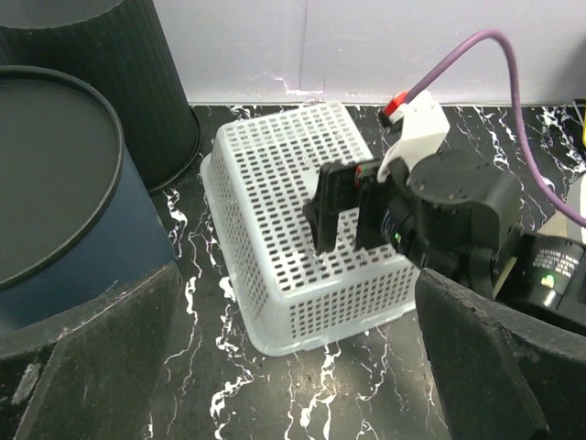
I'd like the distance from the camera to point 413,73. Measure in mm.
Close to 709 mm.
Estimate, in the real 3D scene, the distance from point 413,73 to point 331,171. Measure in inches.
Somewhere around 17.8 in.
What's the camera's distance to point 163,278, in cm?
That's 13.1 cm.
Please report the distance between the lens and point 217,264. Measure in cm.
56.3 cm or so.
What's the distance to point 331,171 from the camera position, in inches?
Point 331,171 sits about 14.1 in away.
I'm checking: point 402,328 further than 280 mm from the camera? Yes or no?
yes
